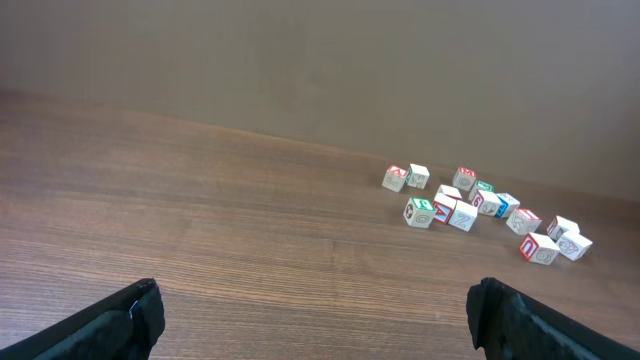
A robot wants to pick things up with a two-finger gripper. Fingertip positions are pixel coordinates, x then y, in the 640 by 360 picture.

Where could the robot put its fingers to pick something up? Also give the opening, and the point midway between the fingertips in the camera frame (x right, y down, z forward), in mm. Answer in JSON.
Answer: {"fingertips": [[399, 214], [434, 219]], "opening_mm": 53, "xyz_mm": [135, 52, 460]}

